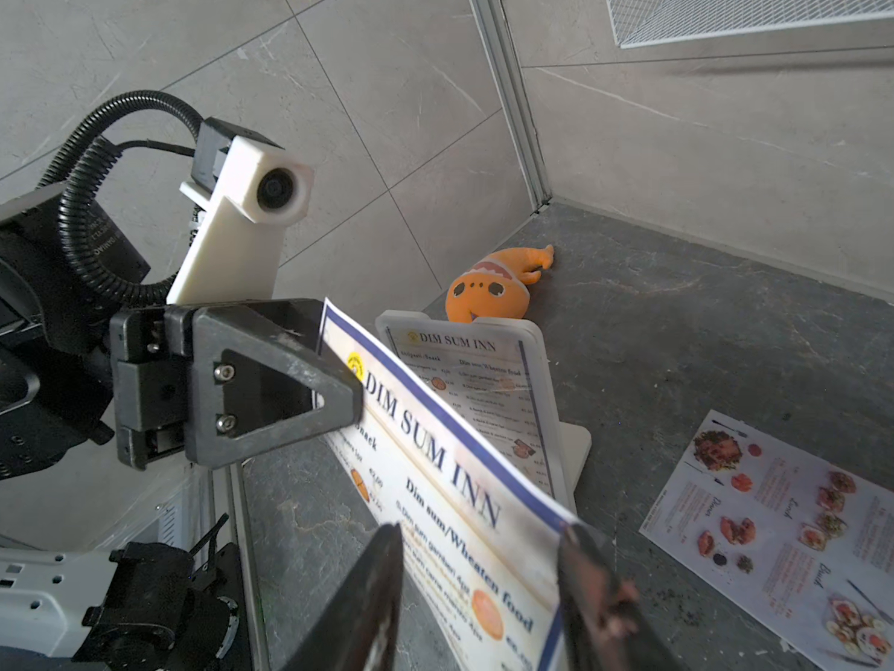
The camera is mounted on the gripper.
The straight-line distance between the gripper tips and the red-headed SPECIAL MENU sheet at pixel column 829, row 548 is 36.4 centimeters.
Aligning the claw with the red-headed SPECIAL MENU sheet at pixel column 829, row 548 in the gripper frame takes 26.5 centimeters to the right and 20.6 centimeters down.
